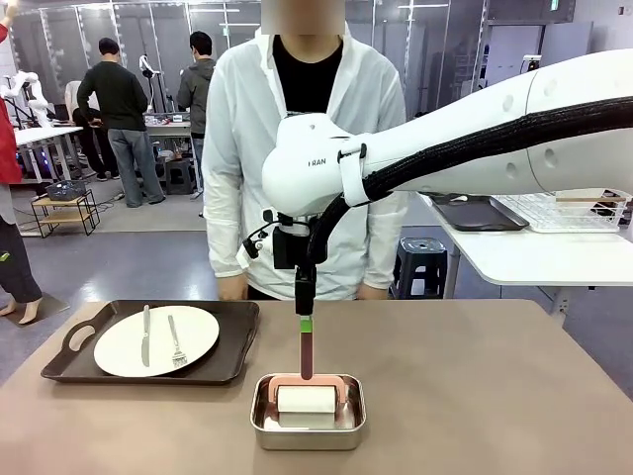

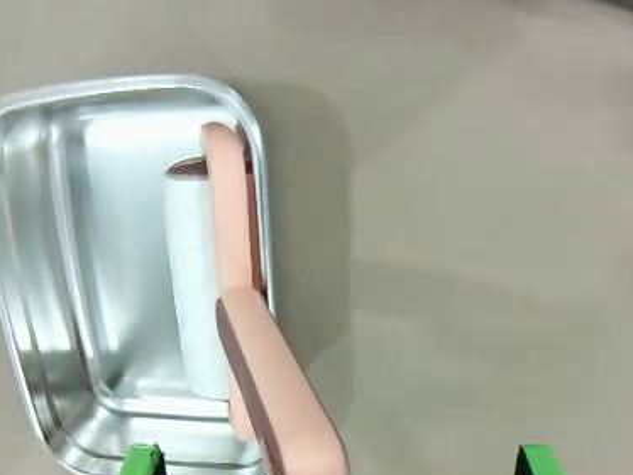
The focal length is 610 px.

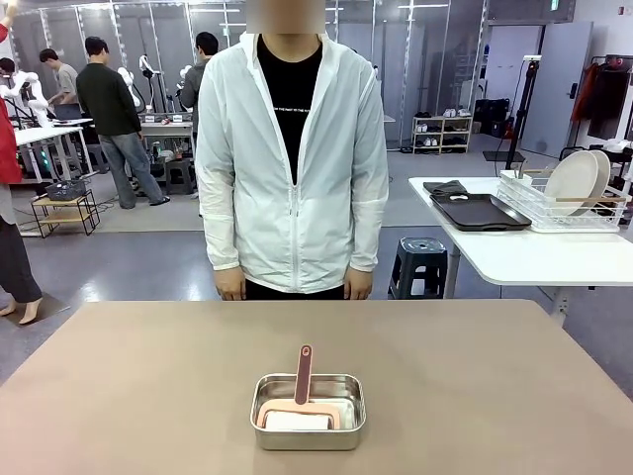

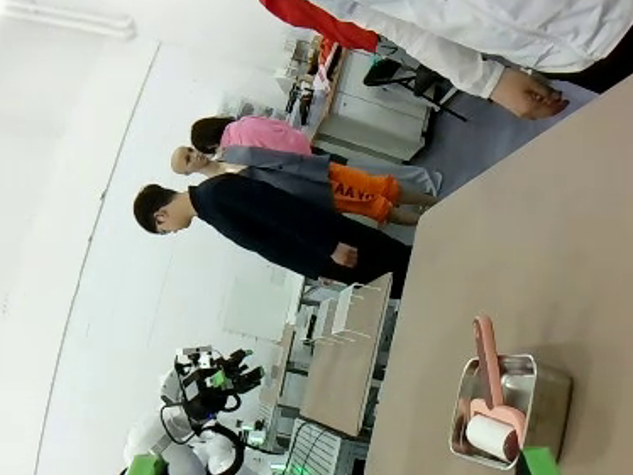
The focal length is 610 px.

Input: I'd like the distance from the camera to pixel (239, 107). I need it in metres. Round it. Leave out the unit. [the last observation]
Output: 5.78
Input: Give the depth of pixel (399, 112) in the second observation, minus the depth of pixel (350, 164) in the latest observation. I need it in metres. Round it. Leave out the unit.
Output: -4.17
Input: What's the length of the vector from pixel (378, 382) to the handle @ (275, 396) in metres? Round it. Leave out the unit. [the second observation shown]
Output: 0.16
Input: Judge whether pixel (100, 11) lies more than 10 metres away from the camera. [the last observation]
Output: No
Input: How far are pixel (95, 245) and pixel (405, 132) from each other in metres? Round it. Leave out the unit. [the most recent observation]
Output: 2.83
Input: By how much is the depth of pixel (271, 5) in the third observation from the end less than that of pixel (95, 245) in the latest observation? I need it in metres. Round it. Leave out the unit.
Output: 4.92
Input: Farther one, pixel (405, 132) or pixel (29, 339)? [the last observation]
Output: pixel (29, 339)
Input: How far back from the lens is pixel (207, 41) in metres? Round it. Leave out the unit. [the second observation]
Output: 0.26
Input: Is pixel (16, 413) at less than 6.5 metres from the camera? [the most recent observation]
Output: Yes
